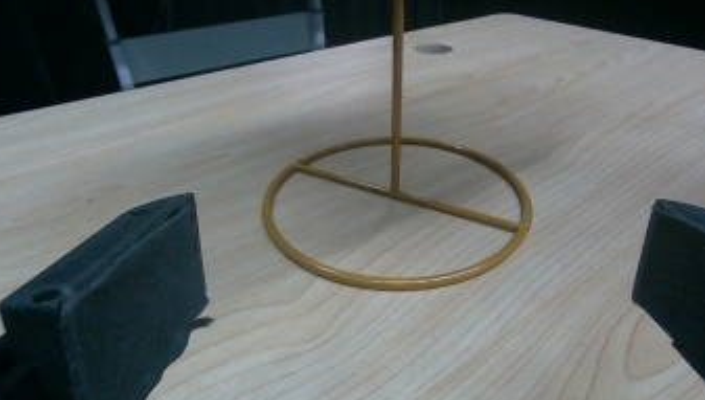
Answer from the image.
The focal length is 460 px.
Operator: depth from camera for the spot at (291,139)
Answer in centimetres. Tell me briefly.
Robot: In this image, the depth of the spot at (291,139) is roughly 35.7 cm.
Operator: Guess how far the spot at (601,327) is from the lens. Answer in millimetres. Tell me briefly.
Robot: Seen from the camera, the spot at (601,327) lies at a depth of 189 mm.
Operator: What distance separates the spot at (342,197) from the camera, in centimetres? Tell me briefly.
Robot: Measured from the camera, the spot at (342,197) is 28.3 cm away.
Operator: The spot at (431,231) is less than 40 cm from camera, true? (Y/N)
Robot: Y
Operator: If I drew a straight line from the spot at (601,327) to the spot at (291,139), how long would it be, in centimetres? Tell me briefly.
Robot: The spot at (601,327) and the spot at (291,139) sit about 25.0 cm from each other.
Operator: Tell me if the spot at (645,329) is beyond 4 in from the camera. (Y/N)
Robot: Y
